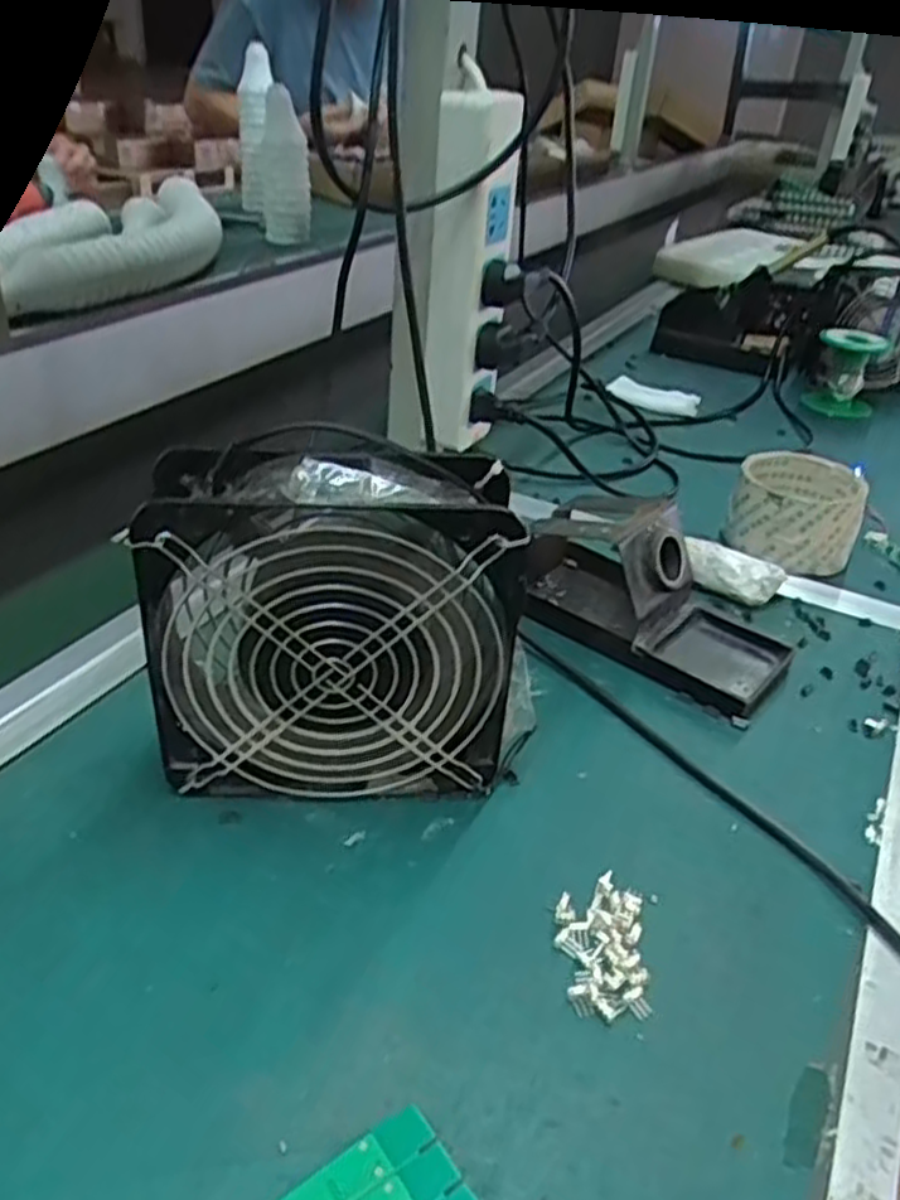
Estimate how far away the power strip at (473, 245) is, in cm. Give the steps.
Edge pixels: (482, 84), (454, 450)
True span ≈ 24.2 cm
Span in the image = √((482 − 454)² + (450 − 84)²) = 367 px
Focal length ≈ 890 px
Depth = focal length × true span / span in the image = 890 × 24.2 / 367 = 58.7 cm
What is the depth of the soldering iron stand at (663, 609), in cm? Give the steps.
Edge pixels: (514, 510), (793, 649)
True span ≈ 18.1 cm
Span in the image = √((793 − 514)² + (649 − 510)²) = 312 px
Depth = focal length × true span / span in the image = 890 × 18.1 / 312 = 51.6 cm
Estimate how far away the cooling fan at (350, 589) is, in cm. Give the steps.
Edge pixels: (117, 541), (531, 541)
True span ≈ 18.0 cm
Span in the image = 531 − 117 = 414 px
Depth = focal length × true span / span in the image = 890 × 18.0 / 414 = 38.7 cm
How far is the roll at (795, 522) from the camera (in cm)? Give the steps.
Edge pixels: (732, 493), (860, 532)
True span ≈ 9.4 cm
Span in the image = √((860 − 732)² + (532 − 493)²) = 134 px
Depth = focal length × true span / span in the image = 890 × 9.4 / 134 = 62.4 cm
